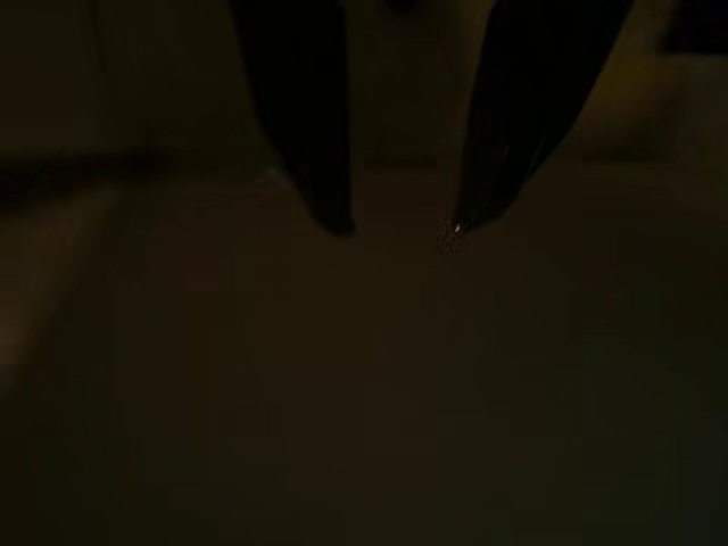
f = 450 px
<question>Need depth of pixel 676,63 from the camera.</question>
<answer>From where the picture was taken, pixel 676,63 is about 84.0 centimeters away.</answer>
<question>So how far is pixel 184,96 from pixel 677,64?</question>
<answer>The straight-line distance between pixel 184,96 and pixel 677,64 is 92.5 centimeters.</answer>
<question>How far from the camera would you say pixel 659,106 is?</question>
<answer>Along the camera's viewing axis, pixel 659,106 is 86.8 centimeters out.</answer>
